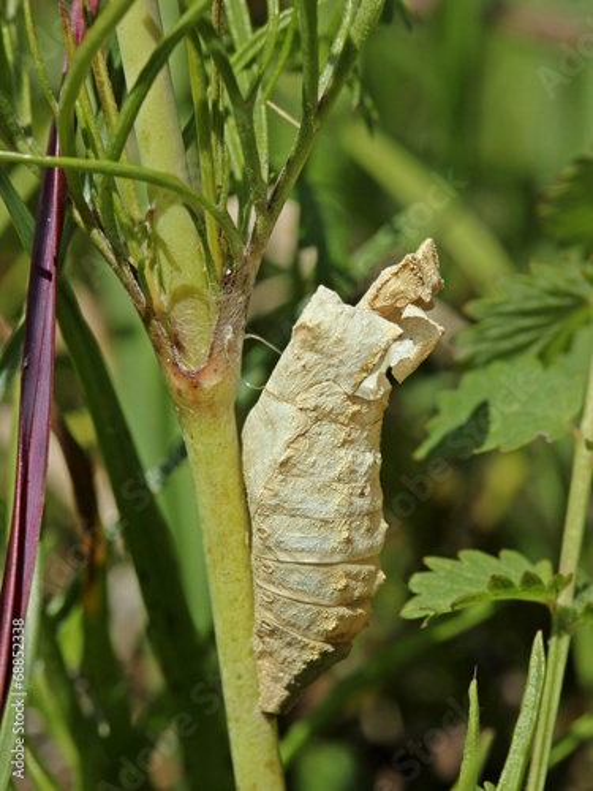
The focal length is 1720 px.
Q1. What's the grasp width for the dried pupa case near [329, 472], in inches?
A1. 0.3 in

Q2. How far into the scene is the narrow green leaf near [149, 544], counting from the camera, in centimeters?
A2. 12.6 cm

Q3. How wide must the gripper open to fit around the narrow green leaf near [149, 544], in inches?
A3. 0.1 in

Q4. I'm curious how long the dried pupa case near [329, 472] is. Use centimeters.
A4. 3.1 cm

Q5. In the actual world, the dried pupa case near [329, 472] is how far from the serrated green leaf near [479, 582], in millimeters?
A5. 18 mm

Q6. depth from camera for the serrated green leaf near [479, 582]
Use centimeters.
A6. 12.0 cm

